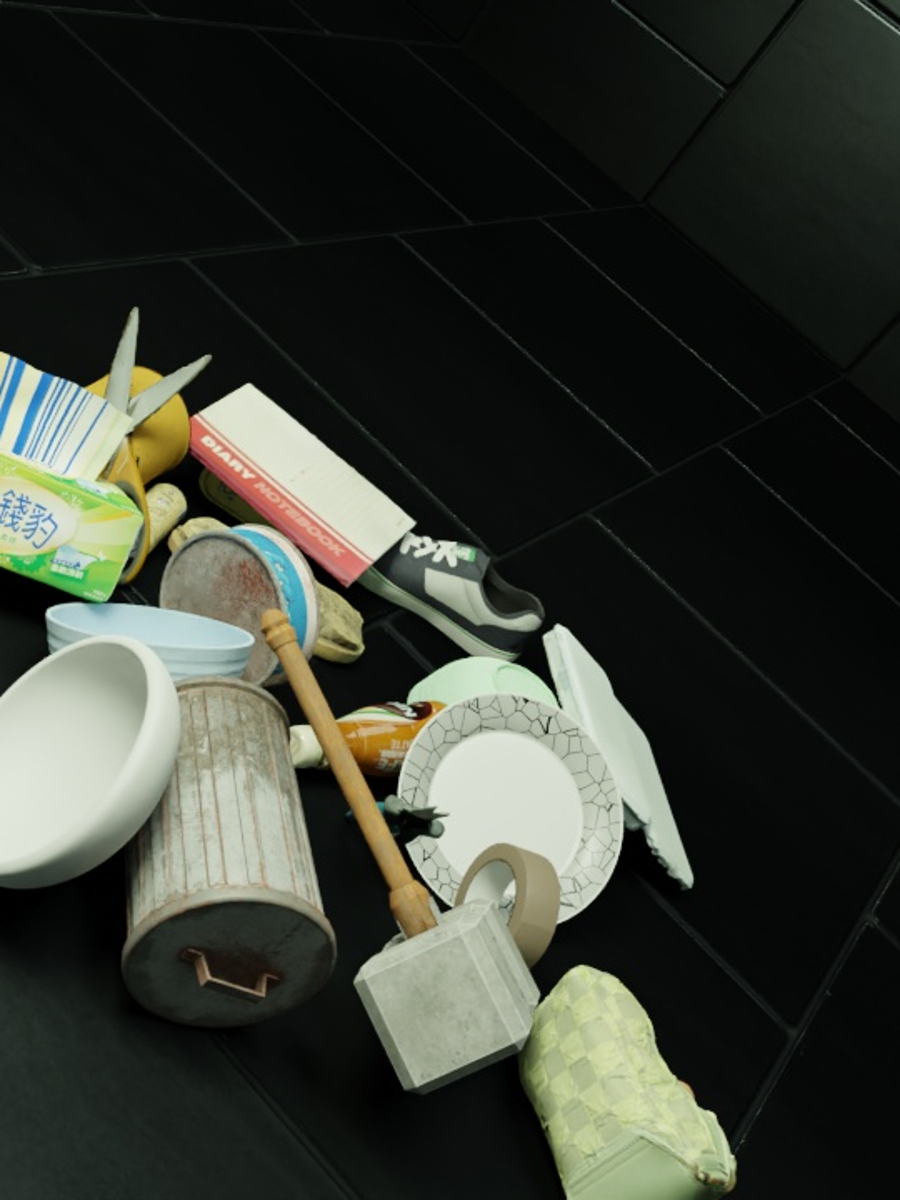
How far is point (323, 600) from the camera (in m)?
1.293
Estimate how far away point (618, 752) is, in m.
1.345
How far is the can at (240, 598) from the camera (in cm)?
119.2
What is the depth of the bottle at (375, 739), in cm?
122.2
